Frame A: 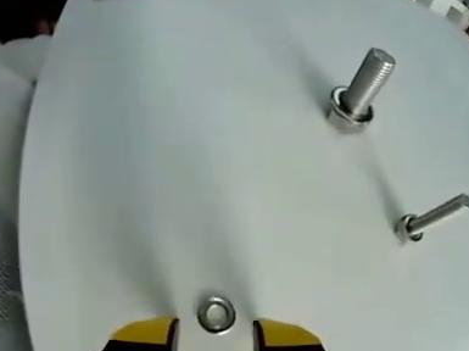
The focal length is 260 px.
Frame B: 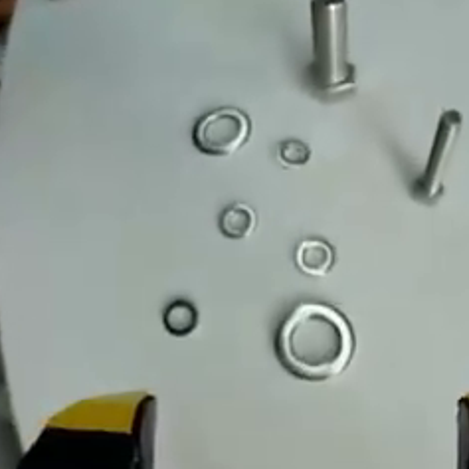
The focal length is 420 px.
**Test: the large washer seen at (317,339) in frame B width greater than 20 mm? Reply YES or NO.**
YES.

